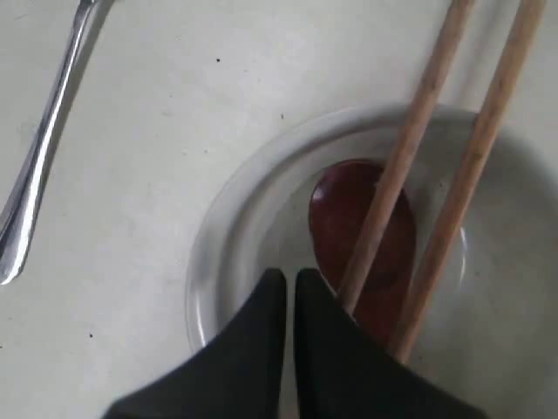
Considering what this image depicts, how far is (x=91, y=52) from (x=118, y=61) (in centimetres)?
1.2

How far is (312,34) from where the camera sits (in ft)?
0.58

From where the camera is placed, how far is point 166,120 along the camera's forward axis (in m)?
0.19

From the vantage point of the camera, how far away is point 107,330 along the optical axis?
20.3 centimetres

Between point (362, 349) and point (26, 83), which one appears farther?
point (26, 83)

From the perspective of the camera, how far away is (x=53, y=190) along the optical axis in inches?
7.69

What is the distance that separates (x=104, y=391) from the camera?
20.7 centimetres

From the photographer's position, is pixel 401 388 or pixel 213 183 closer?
pixel 401 388

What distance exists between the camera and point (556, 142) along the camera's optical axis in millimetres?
175

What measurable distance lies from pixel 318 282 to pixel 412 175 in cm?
8.2

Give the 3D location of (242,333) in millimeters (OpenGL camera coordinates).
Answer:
(-7, -27, -83)

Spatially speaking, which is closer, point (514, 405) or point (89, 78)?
point (514, 405)

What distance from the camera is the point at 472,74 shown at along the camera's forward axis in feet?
0.57

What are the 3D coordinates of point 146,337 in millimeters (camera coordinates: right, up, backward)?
(-61, -67, -201)

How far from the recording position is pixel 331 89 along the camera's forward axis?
0.587ft

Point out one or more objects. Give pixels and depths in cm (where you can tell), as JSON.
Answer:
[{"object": "chopsticks", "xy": [392, 183]}, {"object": "bowl", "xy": [218, 236], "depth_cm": 15.3}]

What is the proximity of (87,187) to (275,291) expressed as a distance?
126 millimetres

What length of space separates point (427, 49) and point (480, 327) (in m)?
0.11
